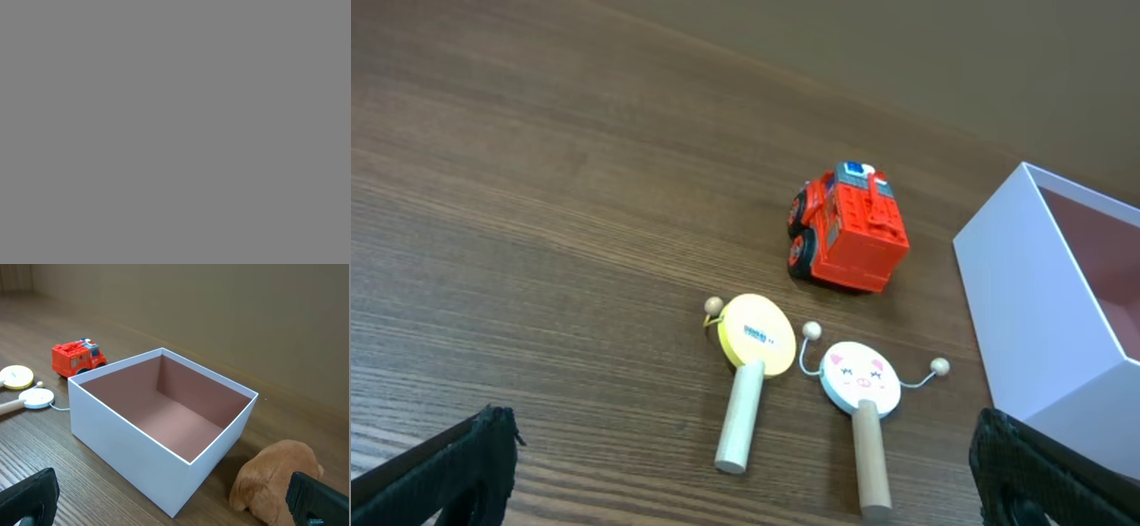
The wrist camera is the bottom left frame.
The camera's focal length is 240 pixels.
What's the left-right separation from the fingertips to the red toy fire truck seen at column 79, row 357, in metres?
0.176m left
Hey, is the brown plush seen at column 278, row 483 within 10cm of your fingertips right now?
no
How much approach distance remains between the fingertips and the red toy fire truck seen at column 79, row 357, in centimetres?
33.0cm
